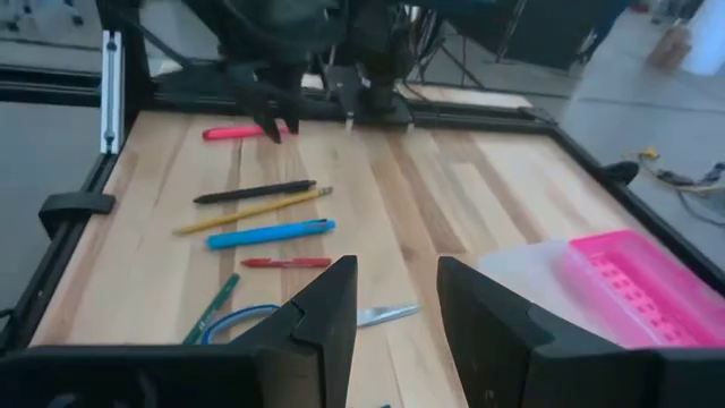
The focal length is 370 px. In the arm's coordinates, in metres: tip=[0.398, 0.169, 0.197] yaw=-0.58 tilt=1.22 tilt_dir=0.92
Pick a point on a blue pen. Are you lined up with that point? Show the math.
Blue pen: pixel (286, 231)
Where the gripper would land if lowered vertically: below the picture
Error right in the picture: about -0.054 m
Error up in the picture: about 0.210 m
Picture right, in the arm's axes = (cos(yaw), sin(yaw)) = (cos(-0.58), sin(-0.58)) = (0.836, -0.548)
Picture up, in the arm's axes = (-sin(yaw), cos(yaw)) = (0.548, 0.836)
Move = error right * picture right + error up * picture up = -0.054 * (0.836, -0.548) + 0.210 * (0.548, 0.836) = (0.070, 0.205) m
Goal = tip + move = (0.398, 0.169) + (0.070, 0.205) = (0.468, 0.374) m
Length of the move = sqrt(0.070^2 + 0.205^2) = 0.217 m
Lined up (within 0.02 m)? 0.217 >= 0.02, so no
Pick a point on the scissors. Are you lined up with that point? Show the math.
Scissors: pixel (374, 316)
Where the gripper would land if lowered vertically: below the picture
Error right in the picture: about 0.042 m
Error up in the picture: about 0.123 m
Picture right, in the arm's axes = (cos(yaw), sin(yaw)) = (cos(-0.58), sin(-0.58)) = (0.836, -0.548)
Picture up, in the arm's axes = (-sin(yaw), cos(yaw)) = (0.548, 0.836)
Move = error right * picture right + error up * picture up = 0.042 * (0.836, -0.548) + 0.123 * (0.548, 0.836) = (0.103, 0.080) m
Goal = tip + move = (0.398, 0.169) + (0.103, 0.080) = (0.501, 0.249) m
Length of the move = sqrt(0.103^2 + 0.080^2) = 0.130 m
Lined up (within 0.02 m)? 0.130 >= 0.02, so no
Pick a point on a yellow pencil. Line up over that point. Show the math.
Yellow pencil: pixel (296, 198)
Where the gripper would land if lowered vertically: below the picture
Error right in the picture: about -0.051 m
Error up in the picture: about 0.271 m
Picture right, in the arm's axes = (cos(yaw), sin(yaw)) = (cos(-0.58), sin(-0.58)) = (0.836, -0.548)
Picture up, in the arm's axes = (-sin(yaw), cos(yaw)) = (0.548, 0.836)
Move = error right * picture right + error up * picture up = -0.051 * (0.836, -0.548) + 0.271 * (0.548, 0.836) = (0.106, 0.255) m
Goal = tip + move = (0.398, 0.169) + (0.106, 0.255) = (0.504, 0.424) m
Length of the move = sqrt(0.106^2 + 0.255^2) = 0.276 m
Lined up already (within 0.02 m)? 0.276 >= 0.02, so no
